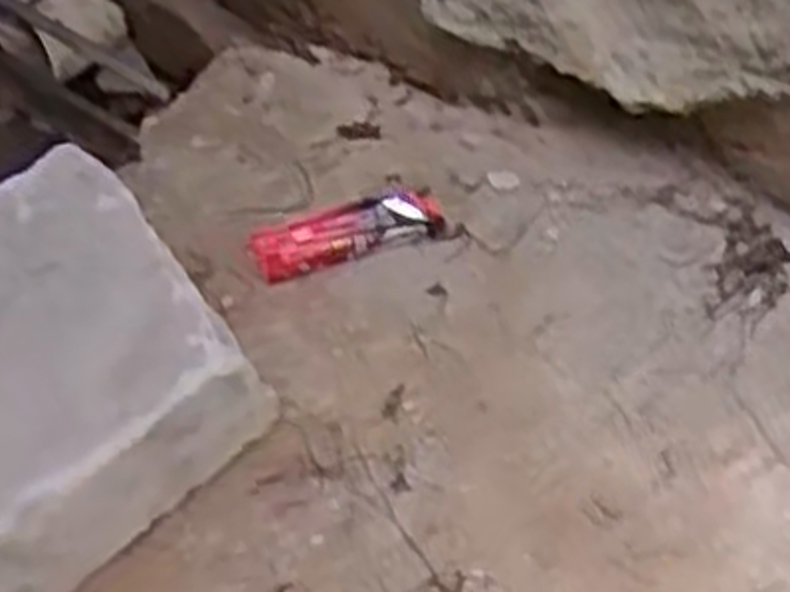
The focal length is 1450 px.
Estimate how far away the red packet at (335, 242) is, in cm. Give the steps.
Edges: (252, 257), (438, 204)
True size ≈ 11.9 cm
Apparent size = √((438 - 252)² + (257 - 204)²) = 193 px
Depth = focal length × true size / apparent size = 1450 × 11.9 / 193 = 89.4 cm
